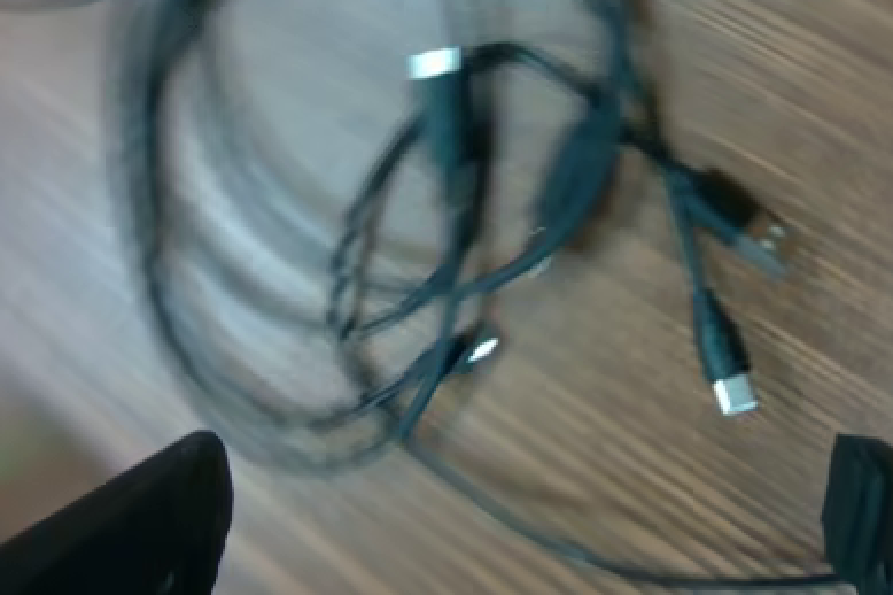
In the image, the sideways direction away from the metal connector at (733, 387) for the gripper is left.
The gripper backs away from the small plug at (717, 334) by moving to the left.
